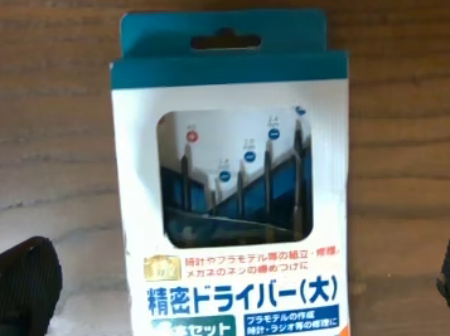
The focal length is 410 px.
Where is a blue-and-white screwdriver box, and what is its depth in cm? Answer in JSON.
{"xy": [231, 77], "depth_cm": 12.8}
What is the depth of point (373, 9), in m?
0.153
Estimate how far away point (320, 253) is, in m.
0.135
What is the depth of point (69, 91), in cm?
14.6
